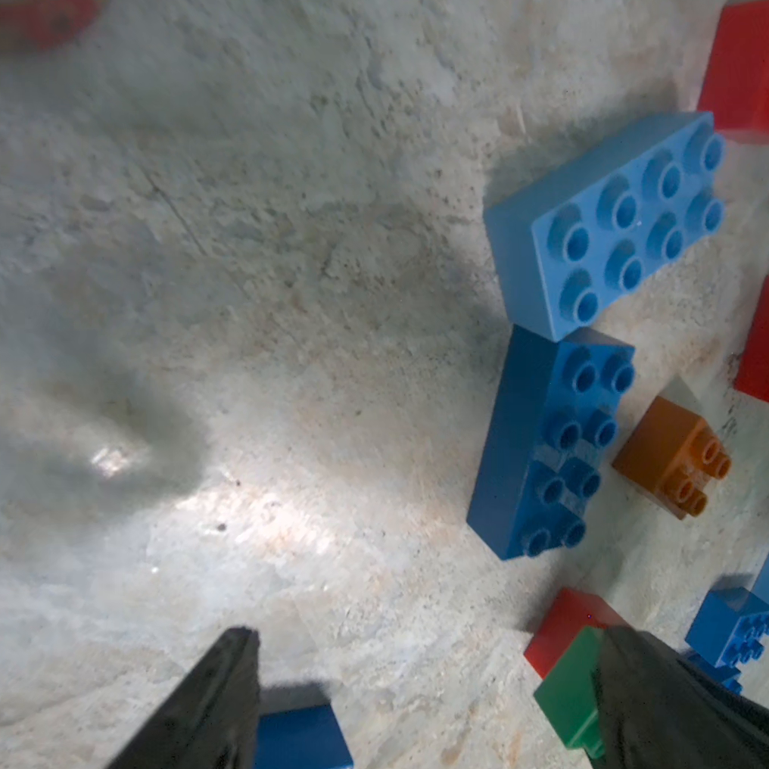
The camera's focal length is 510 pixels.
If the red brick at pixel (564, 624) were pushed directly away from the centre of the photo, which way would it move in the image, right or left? Right.
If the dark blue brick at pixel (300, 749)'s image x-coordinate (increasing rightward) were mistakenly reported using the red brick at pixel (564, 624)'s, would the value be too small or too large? Too large.
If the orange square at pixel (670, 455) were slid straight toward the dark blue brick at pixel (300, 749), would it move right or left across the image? Left.
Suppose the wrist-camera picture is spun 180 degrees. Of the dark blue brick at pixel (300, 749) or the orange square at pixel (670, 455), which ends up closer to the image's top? The dark blue brick.
